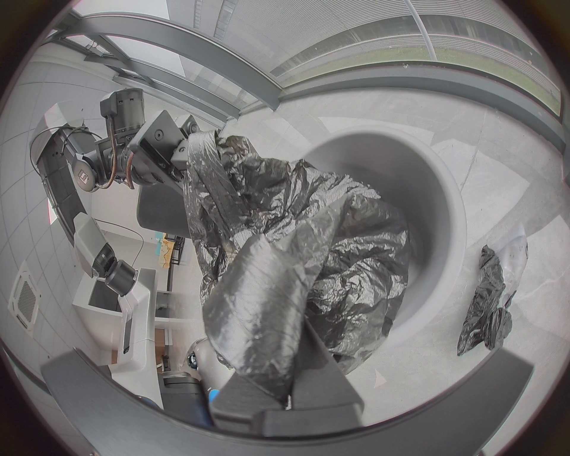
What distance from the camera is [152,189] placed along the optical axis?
262 mm

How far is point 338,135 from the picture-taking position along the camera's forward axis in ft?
0.499

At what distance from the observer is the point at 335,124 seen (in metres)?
0.441

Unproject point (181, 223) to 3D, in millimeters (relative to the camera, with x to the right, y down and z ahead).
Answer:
(-272, -13, 359)

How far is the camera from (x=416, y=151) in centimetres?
9.6

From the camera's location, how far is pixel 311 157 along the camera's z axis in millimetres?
186

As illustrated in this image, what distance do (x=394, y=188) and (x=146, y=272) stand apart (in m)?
0.586

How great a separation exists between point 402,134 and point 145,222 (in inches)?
19.91

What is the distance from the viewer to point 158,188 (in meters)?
0.266

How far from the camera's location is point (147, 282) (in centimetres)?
31.4

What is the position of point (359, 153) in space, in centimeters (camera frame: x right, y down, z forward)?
(8.7, -8.7, 15.7)

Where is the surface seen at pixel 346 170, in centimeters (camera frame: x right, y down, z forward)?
(8.2, -7.7, 18.9)

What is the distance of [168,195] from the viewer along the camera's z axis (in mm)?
286

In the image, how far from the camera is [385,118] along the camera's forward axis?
0.307 m

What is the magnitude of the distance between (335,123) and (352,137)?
400mm
